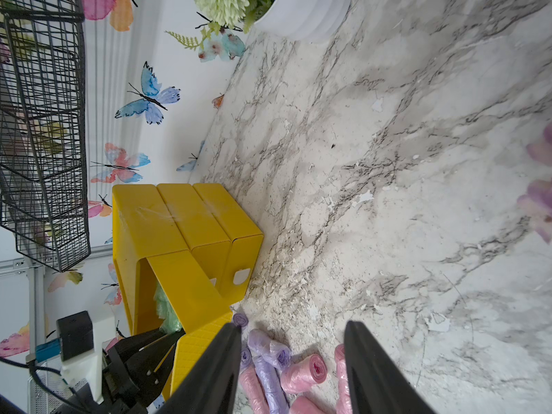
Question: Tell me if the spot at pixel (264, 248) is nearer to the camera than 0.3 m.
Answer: Nope.

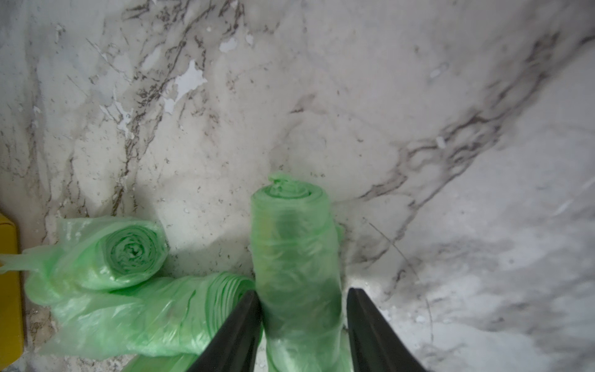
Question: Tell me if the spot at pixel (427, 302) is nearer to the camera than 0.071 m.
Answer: Nope.

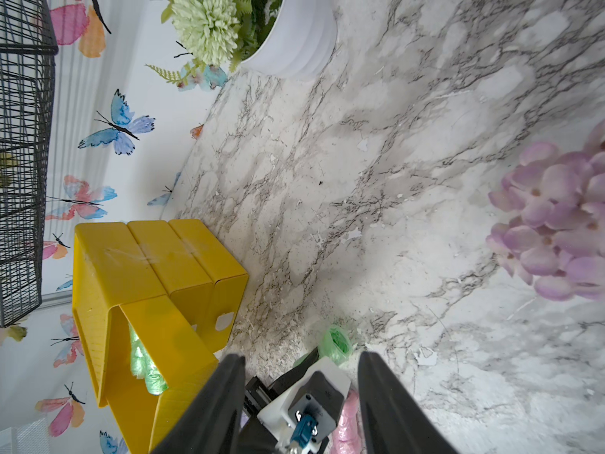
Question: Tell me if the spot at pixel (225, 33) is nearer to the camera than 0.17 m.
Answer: Nope.

